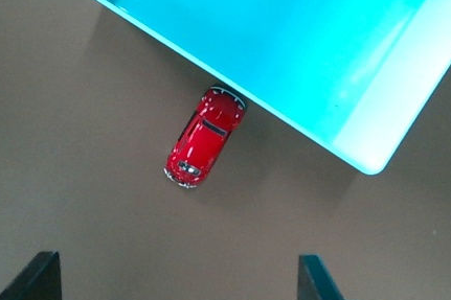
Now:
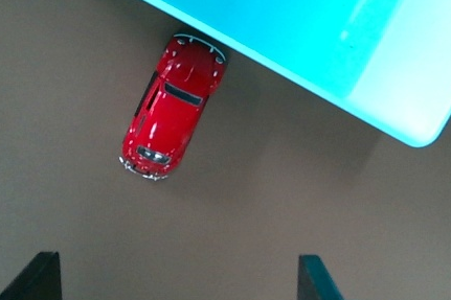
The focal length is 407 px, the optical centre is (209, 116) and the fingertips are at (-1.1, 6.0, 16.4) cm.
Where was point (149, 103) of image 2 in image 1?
[189, 132]
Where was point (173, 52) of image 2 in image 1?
[209, 99]
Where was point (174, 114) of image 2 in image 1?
[206, 141]
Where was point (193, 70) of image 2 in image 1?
[221, 112]
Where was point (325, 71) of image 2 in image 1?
[316, 121]
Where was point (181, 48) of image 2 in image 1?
[215, 96]
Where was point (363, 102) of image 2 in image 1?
[342, 146]
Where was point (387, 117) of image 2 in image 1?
[355, 154]
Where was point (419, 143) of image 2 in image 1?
[372, 171]
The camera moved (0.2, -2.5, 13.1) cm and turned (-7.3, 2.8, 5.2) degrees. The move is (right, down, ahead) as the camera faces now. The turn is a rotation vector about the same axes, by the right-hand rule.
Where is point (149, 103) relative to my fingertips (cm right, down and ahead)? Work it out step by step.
In image 1: (189, 132)
Lens distortion: small
Without the rotation = (189, 132) rotated by (7.3, -2.8, -5.2) degrees = (168, 83)
Parallax in y = 83 - 103 = -20 px
Pixels from centre = 83 - 116 = -33 px
Depth = (focal length * move down - pixels from centre * move ahead) / parallax = (407 * (-2.5) - (-33) * 13.1) / (-20) = (-1017.5 - (-432.3)) / (-20) = -585.2 / (-20) = 29.3 cm
Right of the camera = (x - centre x) * depth / focal length = (149 - 209) * 29.3 / 407 = -4.3 cm
Down from the camera = (y - centre y) * depth / focal length = (103 - 116) * 29.3 / 407 = -0.9 cm
Offset = (right, down, depth) - fingertips = (-4.3, -0.9, 29.3) - (-1.1, 6.0, 16.4) = (-3.2, -6.9, 12.9) cm
Between the fingers? no
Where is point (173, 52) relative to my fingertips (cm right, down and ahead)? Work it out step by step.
In image 1: (209, 99)
Lens distortion: small, but the parallax is too slight for a reliable depth
Estimated depth: about 30.0 cm
Right of the camera = (x - centre x) * depth / focal length = (173 - 209) * 30.0 / 407 = -2.7 cm
Down from the camera = (y - centre y) * depth / focal length = (52 - 116) * 30.0 / 407 = -4.7 cm
Offset = (right, down, depth) - fingertips = (-2.7, -4.7, 30.0) - (-1.1, 6.0, 16.4) = (-1.6, -10.7, 13.6) cm
Between the fingers? no
